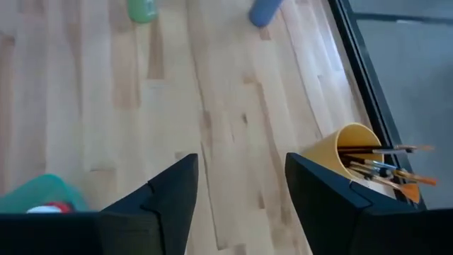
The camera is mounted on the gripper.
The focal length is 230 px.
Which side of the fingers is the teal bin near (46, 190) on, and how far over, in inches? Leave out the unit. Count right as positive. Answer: -9.4
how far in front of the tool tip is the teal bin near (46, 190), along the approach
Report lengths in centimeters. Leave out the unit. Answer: 14.6
